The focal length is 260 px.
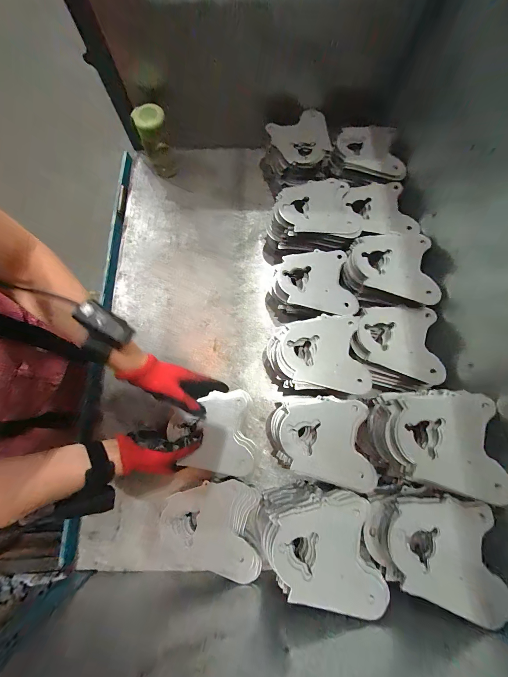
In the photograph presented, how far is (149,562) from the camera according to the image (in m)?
0.444

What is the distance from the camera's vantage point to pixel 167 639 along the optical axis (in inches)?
12.30

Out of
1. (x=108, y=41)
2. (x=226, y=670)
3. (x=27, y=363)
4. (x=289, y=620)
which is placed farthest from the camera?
(x=108, y=41)

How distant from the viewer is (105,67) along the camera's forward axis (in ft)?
1.667

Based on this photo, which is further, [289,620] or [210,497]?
[210,497]

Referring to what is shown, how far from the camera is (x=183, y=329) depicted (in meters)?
0.553

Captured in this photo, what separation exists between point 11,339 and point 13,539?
432 millimetres

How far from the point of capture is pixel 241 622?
0.333 metres

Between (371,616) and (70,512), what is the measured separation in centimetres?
41.9

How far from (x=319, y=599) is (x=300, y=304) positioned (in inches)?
16.76

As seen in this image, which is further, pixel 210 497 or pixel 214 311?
pixel 214 311

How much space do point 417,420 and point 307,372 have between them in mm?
163

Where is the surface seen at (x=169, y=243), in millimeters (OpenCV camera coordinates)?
(-199, -225, 606)

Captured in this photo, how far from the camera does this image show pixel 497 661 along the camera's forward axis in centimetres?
27.7

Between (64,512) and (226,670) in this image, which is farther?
(64,512)

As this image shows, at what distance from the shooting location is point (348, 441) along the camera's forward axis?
419 mm

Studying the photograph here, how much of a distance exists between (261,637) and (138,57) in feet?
3.097

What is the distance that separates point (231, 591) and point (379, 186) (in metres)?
0.779

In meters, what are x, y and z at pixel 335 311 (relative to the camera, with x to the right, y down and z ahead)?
(0.147, -0.048, 0.468)

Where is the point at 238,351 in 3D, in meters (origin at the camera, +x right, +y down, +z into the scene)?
(-0.032, 0.026, 0.534)

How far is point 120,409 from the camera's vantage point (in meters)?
0.502

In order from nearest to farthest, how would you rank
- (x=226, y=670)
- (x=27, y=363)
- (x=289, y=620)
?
(x=226, y=670) < (x=289, y=620) < (x=27, y=363)

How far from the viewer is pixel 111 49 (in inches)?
18.76
